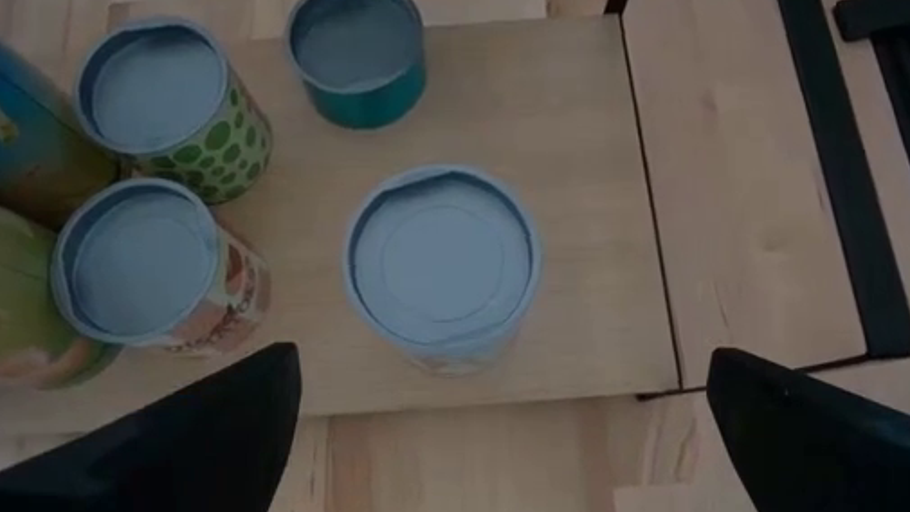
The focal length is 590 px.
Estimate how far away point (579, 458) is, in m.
0.29
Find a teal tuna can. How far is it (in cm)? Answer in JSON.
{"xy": [355, 31], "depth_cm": 26.9}
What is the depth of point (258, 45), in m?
0.31
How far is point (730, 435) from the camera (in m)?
0.10
